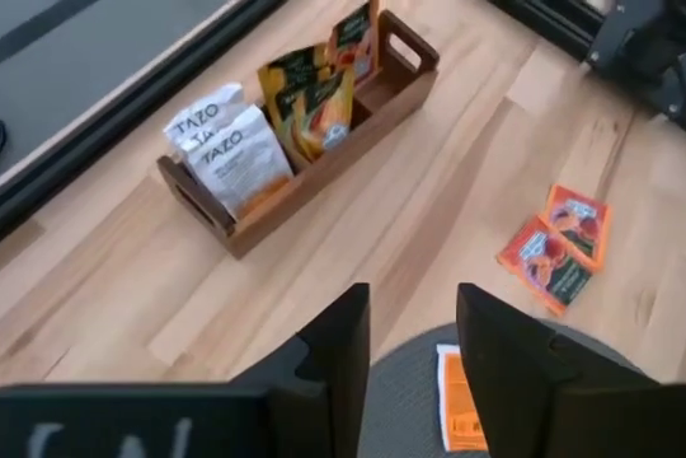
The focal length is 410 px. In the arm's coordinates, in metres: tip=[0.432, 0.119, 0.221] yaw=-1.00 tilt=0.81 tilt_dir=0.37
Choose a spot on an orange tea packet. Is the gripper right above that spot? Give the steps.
Orange tea packet: pixel (464, 438)
Spot straight below the gripper: (329, 384)
Offset right in the image ≈ 0.103 m
Offset up in the image ≈ -0.038 m
Image right, in the arm's axes = (cos(yaw), sin(yaw)) = (cos(-1.00), sin(-1.00)) = (0.540, -0.841)
Image up, in the arm's axes = (-sin(yaw), cos(yaw)) = (0.841, 0.540)
Move = offset right · image right + offset up · image up = 0.103 · (0.540, -0.841) + (-0.038) · (0.841, 0.540) = (0.024, -0.107) m
Goal = tip + move = (0.432, 0.119) + (0.024, -0.107) = (0.456, 0.012) m
Distance to move = √(0.024² + (-0.107)²) = 0.110 m
Lined up (within 0.02 m)? 0.110 ≥ 0.02, so no
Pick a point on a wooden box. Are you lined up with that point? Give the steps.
Wooden box: pixel (381, 89)
Spot straight below the gripper: (329, 384)
Offset right in the image ≈ 0.034 m
Offset up in the image ≈ 0.273 m
Image right, in the arm's axes = (cos(yaw), sin(yaw)) = (cos(-1.00), sin(-1.00)) = (0.540, -0.841)
Image up, in the arm's axes = (-sin(yaw), cos(yaw)) = (0.841, 0.540)
Move = offset right · image right + offset up · image up = 0.034 · (0.540, -0.841) + 0.273 · (0.841, 0.540) = (0.248, 0.119) m
Goal = tip + move = (0.432, 0.119) + (0.248, 0.119) = (0.680, 0.238) m
Distance to move = √(0.248² + 0.119²) = 0.275 m
Lined up (within 0.02 m)? 0.275 ≥ 0.02, so no
